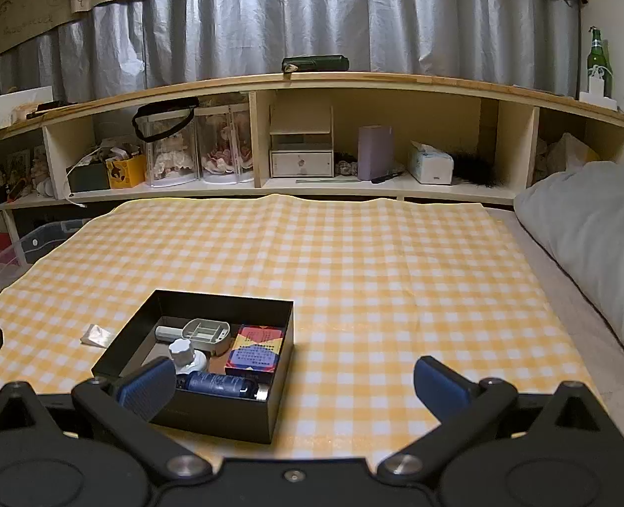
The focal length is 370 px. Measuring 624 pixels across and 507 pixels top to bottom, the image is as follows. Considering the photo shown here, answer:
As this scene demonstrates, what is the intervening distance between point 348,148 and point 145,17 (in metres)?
0.867

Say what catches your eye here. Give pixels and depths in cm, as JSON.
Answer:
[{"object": "grey pillow", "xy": [613, 241], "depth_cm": 48.5}, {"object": "dark blue bottle", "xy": [220, 385], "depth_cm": 34.4}]

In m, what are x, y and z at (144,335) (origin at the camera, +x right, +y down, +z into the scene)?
(-0.222, 0.108, 0.446)

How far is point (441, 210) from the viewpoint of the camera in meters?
0.811

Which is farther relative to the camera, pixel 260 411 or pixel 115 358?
pixel 115 358

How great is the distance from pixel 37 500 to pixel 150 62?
1.379m

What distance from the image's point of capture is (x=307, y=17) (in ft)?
3.155

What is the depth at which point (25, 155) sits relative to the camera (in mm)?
1171

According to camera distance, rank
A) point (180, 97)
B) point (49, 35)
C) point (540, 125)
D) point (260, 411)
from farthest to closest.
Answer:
point (49, 35)
point (540, 125)
point (180, 97)
point (260, 411)

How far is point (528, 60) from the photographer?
2.948 feet

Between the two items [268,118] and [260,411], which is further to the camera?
[268,118]

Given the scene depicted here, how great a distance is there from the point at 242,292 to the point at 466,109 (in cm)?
85.9

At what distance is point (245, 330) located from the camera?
0.465 meters

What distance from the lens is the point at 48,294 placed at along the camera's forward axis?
542 millimetres

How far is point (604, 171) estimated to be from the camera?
25.92 inches

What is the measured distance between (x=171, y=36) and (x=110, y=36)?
9.79 inches

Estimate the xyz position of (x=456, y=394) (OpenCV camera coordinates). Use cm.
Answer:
(4.2, 4.0, 9.6)

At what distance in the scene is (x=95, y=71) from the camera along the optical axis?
106.7 centimetres
